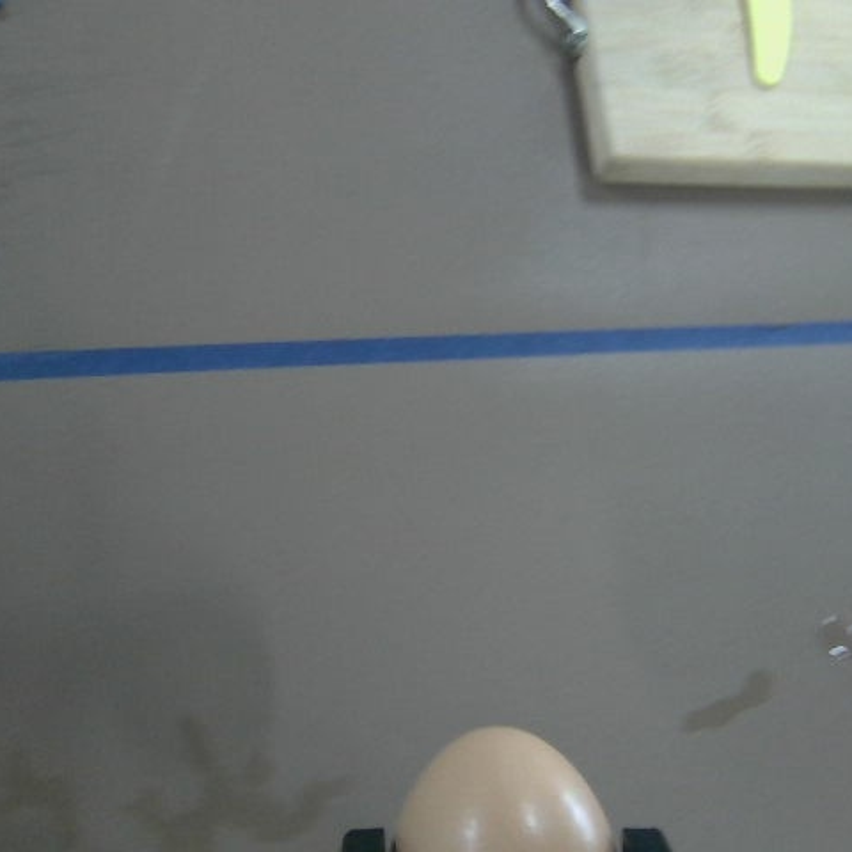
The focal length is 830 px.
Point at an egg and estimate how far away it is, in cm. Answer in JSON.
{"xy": [499, 790], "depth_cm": 16.0}
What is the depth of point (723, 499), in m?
0.311
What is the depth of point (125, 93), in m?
0.315
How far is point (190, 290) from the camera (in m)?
0.296
